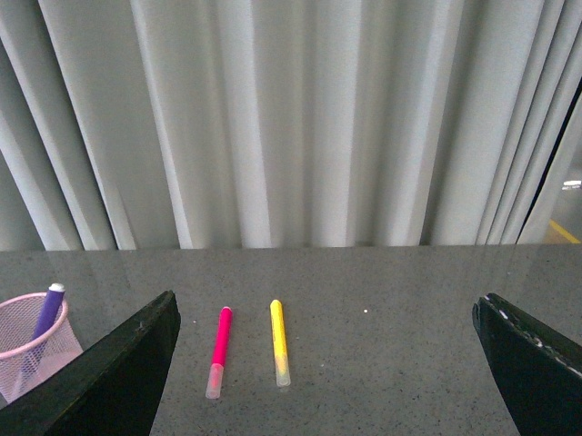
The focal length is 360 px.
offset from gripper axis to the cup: 249 mm to the left, then 192 mm down.
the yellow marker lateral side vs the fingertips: Left.
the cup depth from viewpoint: 327 mm.
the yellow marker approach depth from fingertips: 243 mm.
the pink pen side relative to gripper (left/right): Left.
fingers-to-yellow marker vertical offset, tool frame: 289 mm down.
